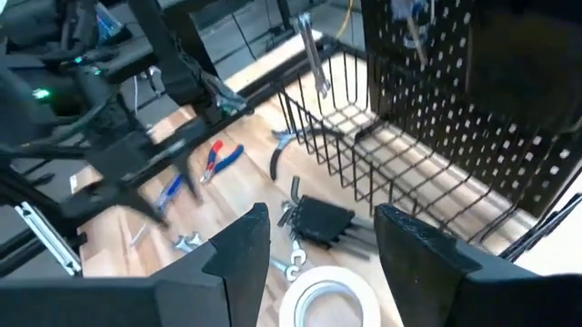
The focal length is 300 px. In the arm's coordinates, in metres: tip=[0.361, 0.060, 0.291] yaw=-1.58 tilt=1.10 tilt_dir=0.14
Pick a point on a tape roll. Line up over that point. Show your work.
Tape roll: pixel (328, 304)
Spot straight below the gripper: below the image
Error right in the image: about -0.060 m
Error up in the image: about 0.055 m
Image right, in the arm's axes = (cos(yaw), sin(yaw)) = (cos(-1.58), sin(-1.58)) = (-0.009, -1.000)
Image up, in the arm's axes = (-sin(yaw), cos(yaw)) = (1.000, -0.009)
Move = error right * image right + error up * image up = -0.060 * (-0.009, -1.000) + 0.055 * (1.000, -0.009) = (0.056, 0.060) m
Target = tip + move = (0.361, 0.060) + (0.056, 0.060) = (0.417, 0.120) m
Distance to move = sqrt(0.056^2 + 0.060^2) = 0.082 m
Lined up to begin with (within 0.02 m)? 0.082 >= 0.02, so no
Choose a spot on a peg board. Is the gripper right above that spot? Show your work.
Peg board: pixel (455, 82)
Spot straight below the gripper: below the image
Error right in the image: about 0.139 m
Error up in the image: about 0.241 m
Image right, in the arm's axes = (cos(yaw), sin(yaw)) = (cos(-1.58), sin(-1.58)) = (-0.009, -1.000)
Image up, in the arm's axes = (-sin(yaw), cos(yaw)) = (1.000, -0.009)
Move = error right * image right + error up * image up = 0.139 * (-0.009, -1.000) + 0.241 * (1.000, -0.009) = (0.240, -0.141) m
Target = tip + move = (0.361, 0.060) + (0.240, -0.141) = (0.601, -0.081) m
Distance to move = sqrt(0.240^2 + (-0.141)^2) = 0.278 m
Lined up (within 0.02 m)? 0.278 >= 0.02, so no
